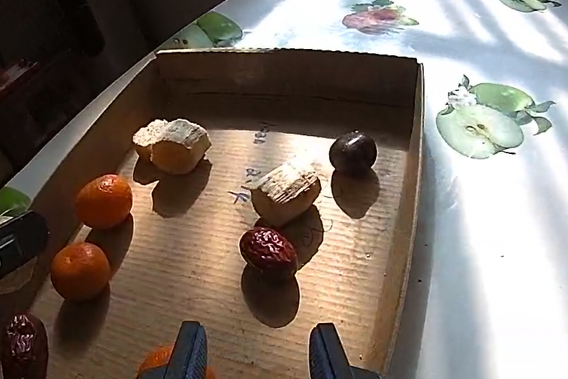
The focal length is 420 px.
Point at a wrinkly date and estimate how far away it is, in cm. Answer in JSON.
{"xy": [266, 247], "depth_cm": 19.4}
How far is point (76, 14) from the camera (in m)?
1.561
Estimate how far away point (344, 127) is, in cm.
26.2
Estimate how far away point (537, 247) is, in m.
0.182
